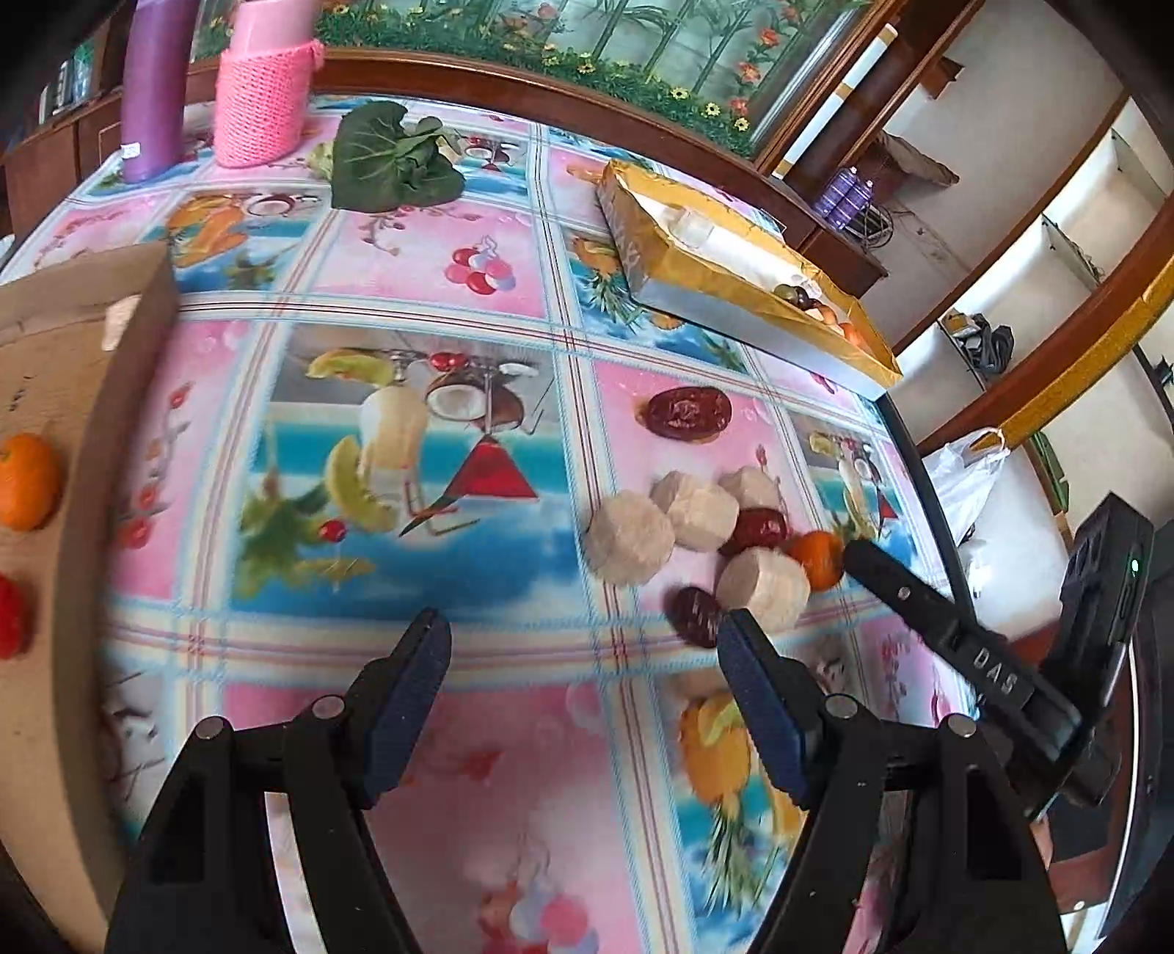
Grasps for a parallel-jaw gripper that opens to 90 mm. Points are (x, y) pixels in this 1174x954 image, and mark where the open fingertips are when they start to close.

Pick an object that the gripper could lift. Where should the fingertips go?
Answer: [[575, 491], [666, 600]]

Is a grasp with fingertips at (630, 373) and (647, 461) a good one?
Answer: No

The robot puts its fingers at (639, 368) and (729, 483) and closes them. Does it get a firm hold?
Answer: No

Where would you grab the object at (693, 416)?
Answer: [[668, 387], [701, 462]]

